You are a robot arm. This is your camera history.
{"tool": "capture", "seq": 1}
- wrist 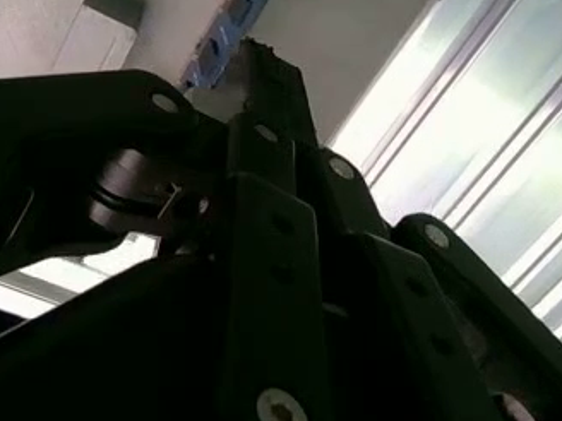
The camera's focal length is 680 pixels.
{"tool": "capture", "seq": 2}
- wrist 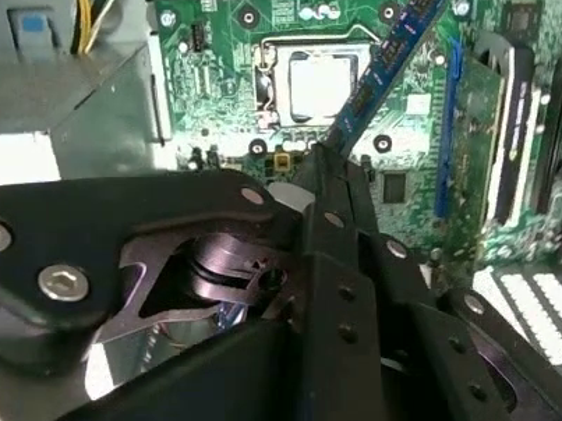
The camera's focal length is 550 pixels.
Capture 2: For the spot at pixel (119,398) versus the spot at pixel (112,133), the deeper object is the spot at pixel (112,133).
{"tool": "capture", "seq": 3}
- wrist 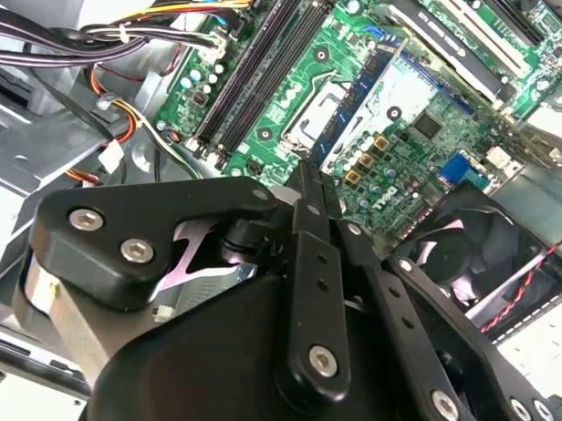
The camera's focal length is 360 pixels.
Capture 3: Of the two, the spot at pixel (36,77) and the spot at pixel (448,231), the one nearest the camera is the spot at pixel (36,77).
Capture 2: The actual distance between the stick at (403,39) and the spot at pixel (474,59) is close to 117 millimeters.
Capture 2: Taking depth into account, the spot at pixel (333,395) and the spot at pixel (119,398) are 27 millimeters apart.
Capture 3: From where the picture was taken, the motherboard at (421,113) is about 290 millimeters away.
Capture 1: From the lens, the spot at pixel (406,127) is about 234 millimeters away.
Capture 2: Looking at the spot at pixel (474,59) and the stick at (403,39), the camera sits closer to the stick at (403,39).
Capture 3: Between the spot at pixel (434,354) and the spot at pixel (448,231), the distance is 198 millimeters.
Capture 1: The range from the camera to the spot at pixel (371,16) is 203 millimeters.
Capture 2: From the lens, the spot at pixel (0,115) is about 200 millimeters away.
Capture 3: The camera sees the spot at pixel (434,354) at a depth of 81 millimeters.
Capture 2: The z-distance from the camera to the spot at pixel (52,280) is 74 millimeters.
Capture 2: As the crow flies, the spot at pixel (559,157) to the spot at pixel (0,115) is 301 millimeters.
